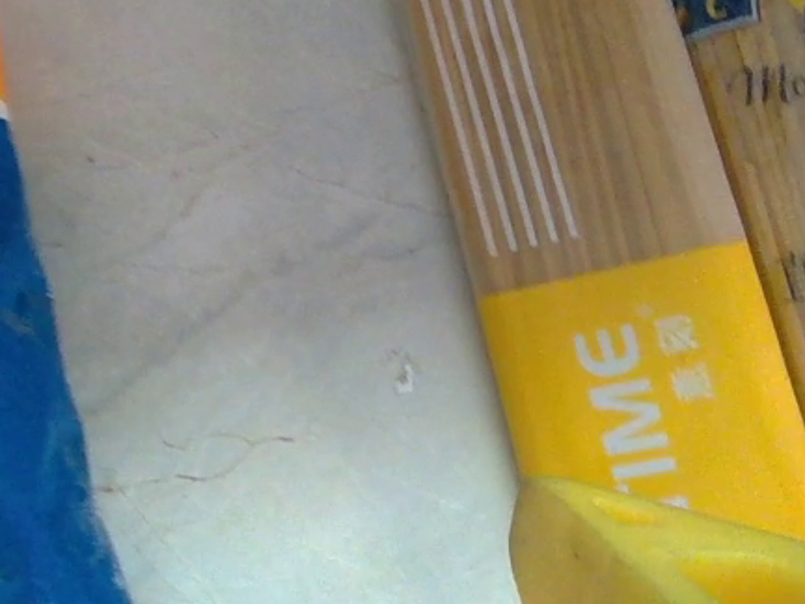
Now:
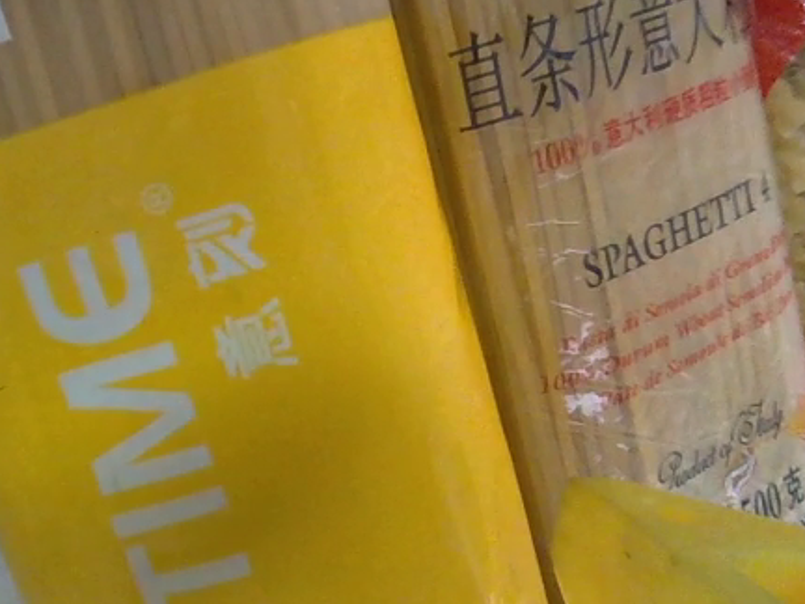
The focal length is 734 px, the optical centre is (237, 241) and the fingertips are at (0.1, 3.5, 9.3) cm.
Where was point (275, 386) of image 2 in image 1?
[702, 406]
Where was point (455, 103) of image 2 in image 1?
[781, 289]
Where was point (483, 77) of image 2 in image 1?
[798, 274]
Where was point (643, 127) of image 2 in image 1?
out of view
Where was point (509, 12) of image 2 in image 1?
out of view
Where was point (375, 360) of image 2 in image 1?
[753, 401]
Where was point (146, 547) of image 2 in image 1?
[629, 485]
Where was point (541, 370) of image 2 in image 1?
out of view
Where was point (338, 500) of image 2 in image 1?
[735, 472]
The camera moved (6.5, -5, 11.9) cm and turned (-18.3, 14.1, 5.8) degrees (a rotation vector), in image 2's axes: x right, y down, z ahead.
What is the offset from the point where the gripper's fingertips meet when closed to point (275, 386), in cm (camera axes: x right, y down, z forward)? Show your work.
Match in image 1: (702, 406)
Lens distortion: small
With the camera's turn undone = (702, 406) rotated by (18.3, -14.1, -5.8) degrees = (476, 129)
Parallax in y = 129 - 386 = -257 px
Pixels from centre = 129 - 241 = -112 px
Depth = (focal length · move down - pixels from centre · move ahead) / parallax = (734 · (-5) - (-112) · 11.9) / (-257) = (-3670 - (-1332.8)) / (-257) = -2337.2 / (-257) = 9.1 cm
Right of the camera = (x - centre x) · depth / focal length = (275 - 237) · 9.1 / 734 = 0.5 cm
Down from the camera = (y - centre y) · depth / focal length = (386 - 241) · 9.1 / 734 = 1.8 cm
From the fingertips = (right, down, depth) - fingertips = (0.5, 1.8, 9.1) - (0.1, 3.5, 9.3) = (0.4, -1.7, -0.2) cm
Would closing now pinch that exact spot? maybe
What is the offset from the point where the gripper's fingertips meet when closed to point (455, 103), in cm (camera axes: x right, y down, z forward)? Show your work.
Match in image 1: (781, 289)
Lens distortion: too large to triangulate
Depth by eye ≈ 11.0 cm
Right of the camera = (x - centre x) · depth / focal length = (455 - 237) · 11.0 / 734 = 3.3 cm
Down from the camera = (y - centre y) · depth / focal length = (103 - 241) · 11.0 / 734 = -2.1 cm
From the fingertips = (right, down, depth) - fingertips = (3.3, -2.1, 11.0) - (0.1, 3.5, 9.3) = (3.2, -5.6, 1.7) cm
Would closing now pinch that exact spot? no
